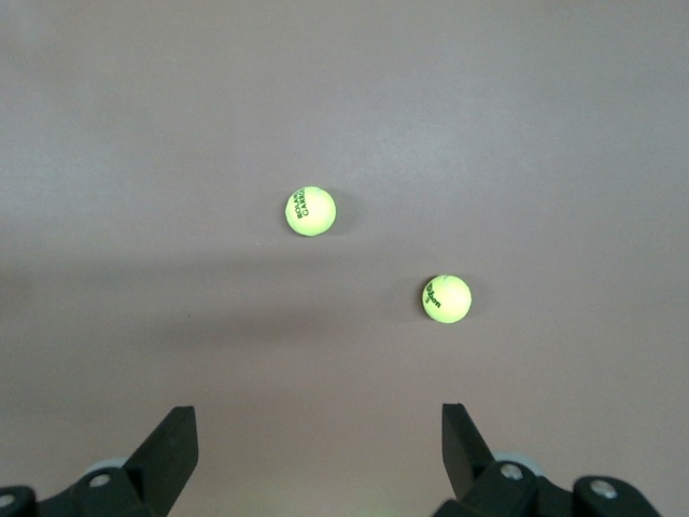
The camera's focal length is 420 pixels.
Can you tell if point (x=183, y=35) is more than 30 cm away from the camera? yes
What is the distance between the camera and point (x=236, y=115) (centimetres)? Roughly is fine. About 59 cm.
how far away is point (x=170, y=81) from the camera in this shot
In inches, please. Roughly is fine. 23 in from the camera.
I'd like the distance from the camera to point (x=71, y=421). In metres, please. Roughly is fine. Roughly 0.66 m.
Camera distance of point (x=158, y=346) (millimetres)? I'd say 641 mm.
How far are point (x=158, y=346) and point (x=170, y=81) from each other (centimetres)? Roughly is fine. Around 39 cm, point to point.
